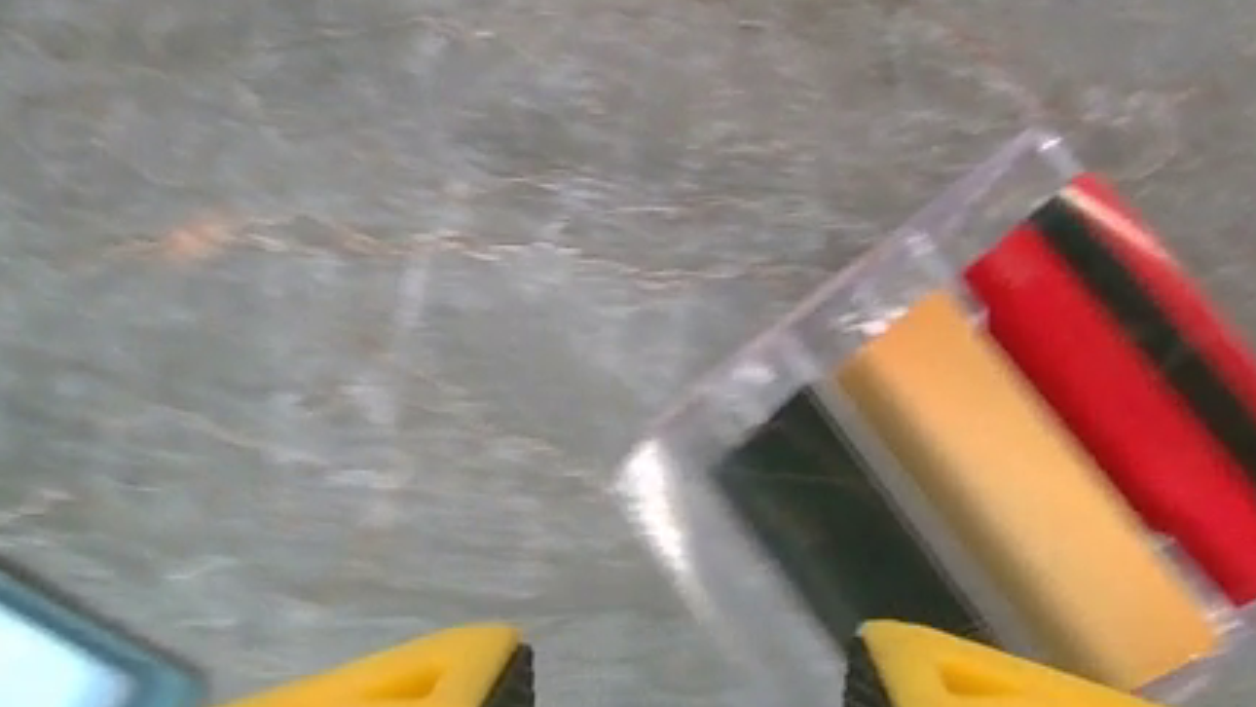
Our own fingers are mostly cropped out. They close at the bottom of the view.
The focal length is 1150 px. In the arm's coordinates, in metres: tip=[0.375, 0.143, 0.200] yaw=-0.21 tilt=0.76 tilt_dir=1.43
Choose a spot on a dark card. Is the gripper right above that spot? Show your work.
Dark card: pixel (836, 533)
Spot straight below the gripper: (738, 624)
Gap right in the picture ≈ 0.022 m
Gap up in the picture ≈ 0.018 m
Picture right, in the arm's axes = (cos(yaw), sin(yaw)) = (cos(-0.21), sin(-0.21)) = (0.978, -0.208)
Picture up, in the arm's axes = (-sin(yaw), cos(yaw)) = (0.208, 0.978)
Move = gap right × picture right + gap up × picture up = 0.022 × (0.978, -0.208) + 0.018 × (0.208, 0.978) = (0.025, 0.013) m
Goal = tip + move = (0.375, 0.143) + (0.025, 0.013) = (0.400, 0.156) m
Distance to move = √(0.025² + 0.013²) = 0.028 m
Lined up (within 0.02 m)? 0.028 ≥ 0.02, so no
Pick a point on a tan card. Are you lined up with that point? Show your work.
Tan card: pixel (1026, 489)
Spot straight below the gripper: (738, 624)
Gap right in the picture ≈ 0.058 m
Gap up in the picture ≈ 0.026 m
Picture right, in the arm's axes = (cos(yaw), sin(yaw)) = (cos(-0.21), sin(-0.21)) = (0.978, -0.208)
Picture up, in the arm's axes = (-sin(yaw), cos(yaw)) = (0.208, 0.978)
Move = gap right × picture right + gap up × picture up = 0.058 × (0.978, -0.208) + 0.026 × (0.208, 0.978) = (0.062, 0.013) m
Goal = tip + move = (0.375, 0.143) + (0.062, 0.013) = (0.437, 0.156) m
Distance to move = √(0.062² + 0.013²) = 0.063 m
Lined up (within 0.02 m)? 0.063 ≥ 0.02, so no
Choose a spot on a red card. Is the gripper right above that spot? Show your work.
Red card: pixel (1172, 387)
Spot straight below the gripper: (738, 624)
Gap right in the picture ≈ 0.087 m
Gap up in the picture ≈ 0.045 m
Picture right, in the arm's axes = (cos(yaw), sin(yaw)) = (cos(-0.21), sin(-0.21)) = (0.978, -0.208)
Picture up, in the arm's axes = (-sin(yaw), cos(yaw)) = (0.208, 0.978)
Move = gap right × picture right + gap up × picture up = 0.087 × (0.978, -0.208) + 0.045 × (0.208, 0.978) = (0.094, 0.026) m
Goal = tip + move = (0.375, 0.143) + (0.094, 0.026) = (0.469, 0.169) m
Distance to move = √(0.094² + 0.026²) = 0.098 m
Lined up (within 0.02 m)? 0.098 ≥ 0.02, so no
